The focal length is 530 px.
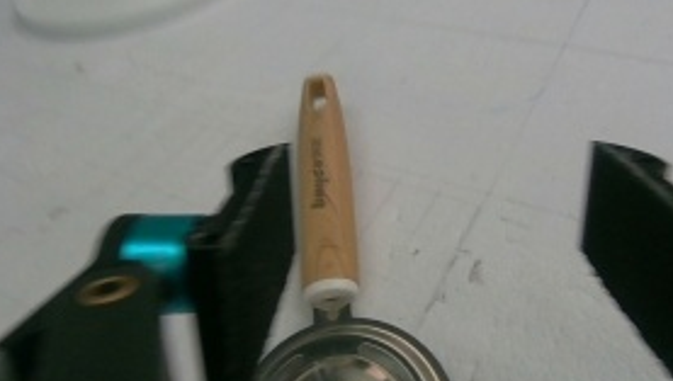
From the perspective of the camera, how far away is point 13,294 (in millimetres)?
236

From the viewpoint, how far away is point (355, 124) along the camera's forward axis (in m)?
0.27

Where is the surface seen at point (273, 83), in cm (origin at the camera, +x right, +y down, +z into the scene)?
(-3.6, -6.3, 31.4)

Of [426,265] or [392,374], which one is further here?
[426,265]

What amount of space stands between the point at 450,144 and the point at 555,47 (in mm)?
101

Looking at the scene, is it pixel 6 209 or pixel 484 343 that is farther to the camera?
pixel 6 209

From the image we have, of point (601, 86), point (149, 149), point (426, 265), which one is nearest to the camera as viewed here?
point (426, 265)

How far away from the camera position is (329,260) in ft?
0.63

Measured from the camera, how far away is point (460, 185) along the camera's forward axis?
231 millimetres

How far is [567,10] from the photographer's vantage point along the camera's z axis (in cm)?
31.3

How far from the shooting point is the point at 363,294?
0.661ft

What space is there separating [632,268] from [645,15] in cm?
28.0

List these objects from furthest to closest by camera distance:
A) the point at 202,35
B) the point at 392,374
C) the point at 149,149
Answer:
the point at 202,35 → the point at 149,149 → the point at 392,374

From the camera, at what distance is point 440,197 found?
0.23 metres

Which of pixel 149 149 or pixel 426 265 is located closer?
pixel 426 265

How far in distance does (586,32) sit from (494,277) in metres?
0.18

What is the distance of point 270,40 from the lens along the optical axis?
0.35m

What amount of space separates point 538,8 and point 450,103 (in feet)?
0.37

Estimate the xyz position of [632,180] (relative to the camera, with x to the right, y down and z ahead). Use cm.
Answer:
(4.8, -0.2, 8.1)

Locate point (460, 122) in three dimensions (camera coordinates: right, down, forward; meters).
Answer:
(0.063, -0.034, 0.260)

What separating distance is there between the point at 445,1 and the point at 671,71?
15.2 cm

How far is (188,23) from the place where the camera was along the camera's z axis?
39.2cm

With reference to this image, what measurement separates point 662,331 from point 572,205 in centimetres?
14.4
